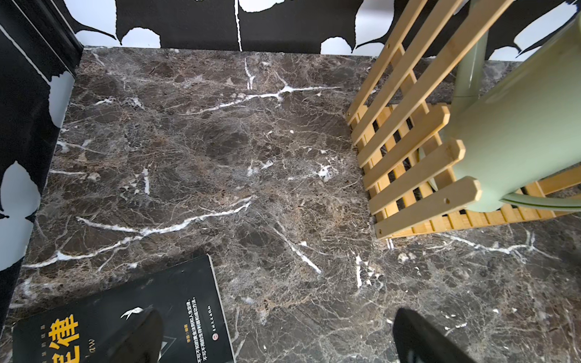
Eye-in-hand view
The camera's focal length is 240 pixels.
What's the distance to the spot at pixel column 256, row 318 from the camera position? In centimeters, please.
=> Looks like 29.4 centimeters.
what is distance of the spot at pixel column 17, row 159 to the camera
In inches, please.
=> 12.2 inches, roughly.
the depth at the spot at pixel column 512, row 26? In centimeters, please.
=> Around 50.9 centimeters.
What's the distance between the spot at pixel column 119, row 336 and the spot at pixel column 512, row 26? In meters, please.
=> roughly 0.738 meters
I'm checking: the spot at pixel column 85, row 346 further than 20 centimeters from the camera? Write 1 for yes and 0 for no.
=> 1
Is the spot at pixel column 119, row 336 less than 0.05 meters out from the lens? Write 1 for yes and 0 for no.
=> 0
